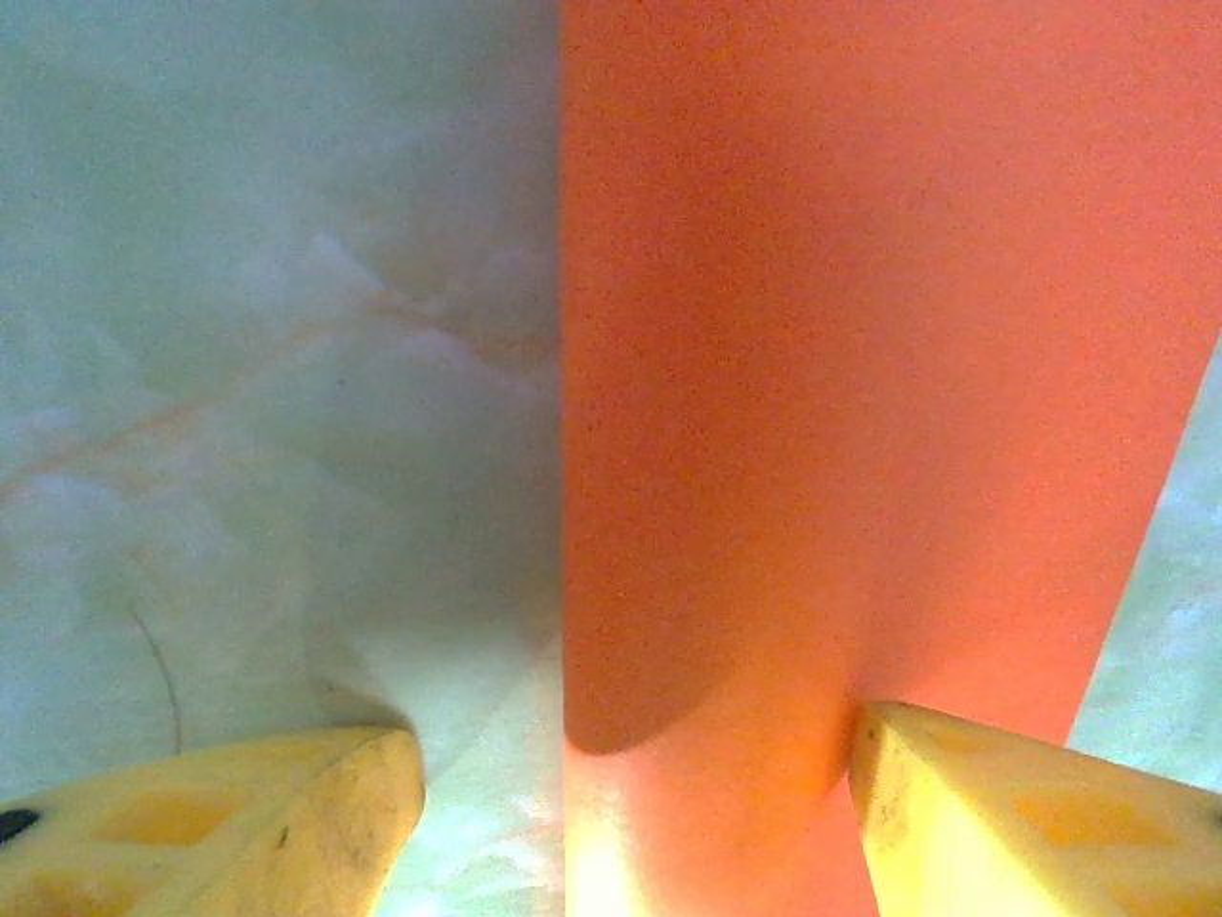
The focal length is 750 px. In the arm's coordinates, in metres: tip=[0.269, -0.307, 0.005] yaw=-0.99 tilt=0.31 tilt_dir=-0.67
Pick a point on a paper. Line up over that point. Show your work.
Paper: at (860, 344)
Going straight down, the gripper lands at: (619, 692)
Error right in the image: about 0.024 m
Error up in the image: about 0.045 m
Image right, in the arm's axes = (cos(yaw), sin(yaw)) = (cos(-0.99), sin(-0.99)) = (0.549, -0.836)
Image up, in the arm's axes = (-sin(yaw), cos(yaw)) = (0.836, 0.549)
Move = error right * image right + error up * image up = 0.024 * (0.549, -0.836) + 0.045 * (0.836, 0.549) = (0.051, 0.005) m
Target = tip + move = (0.269, -0.307) + (0.051, 0.005) = (0.320, -0.302) m
Length of the move = sqrt(0.051^2 + 0.005^2) = 0.051 m
Already lined up (within 0.02 m)? 0.051 >= 0.02, so no
